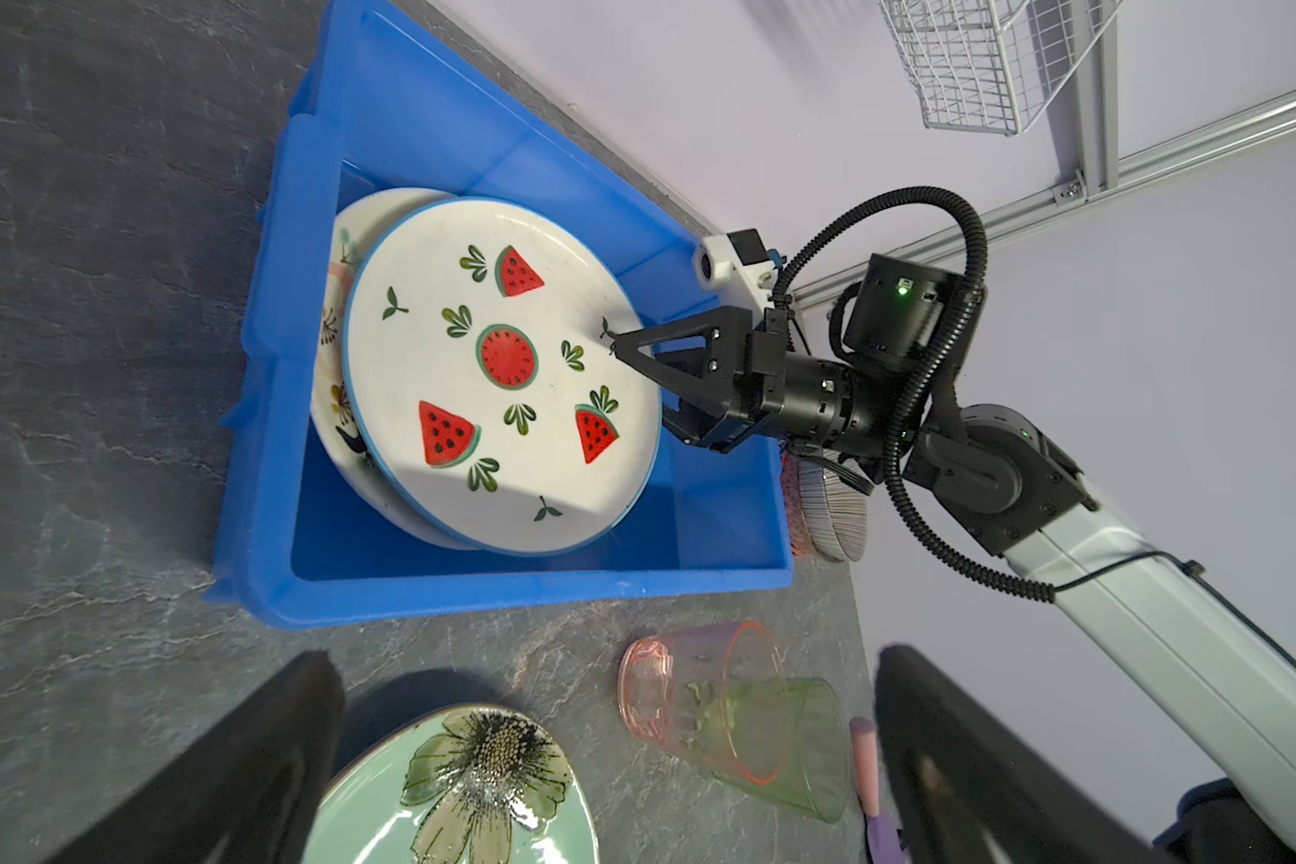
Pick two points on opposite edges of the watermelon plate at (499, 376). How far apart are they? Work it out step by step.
Physical span ~ 3.9 cm
Edge pixels: (492, 326), (522, 387)
Span in pixels = sqrt((522 - 492)**2 + (387 - 326)**2) = 68 px
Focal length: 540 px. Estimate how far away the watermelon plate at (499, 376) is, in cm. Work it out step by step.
Depth = focal length * physical span / span in pixels = 540 * 3.9 / 68 = 31.0 cm
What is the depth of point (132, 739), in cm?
19.7
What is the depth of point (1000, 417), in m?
0.330
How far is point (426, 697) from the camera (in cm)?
28.2
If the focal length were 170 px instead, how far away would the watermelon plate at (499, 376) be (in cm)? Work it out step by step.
Depth = focal length * physical span / span in pixels = 170 * 3.9 / 68 = 9.8 cm
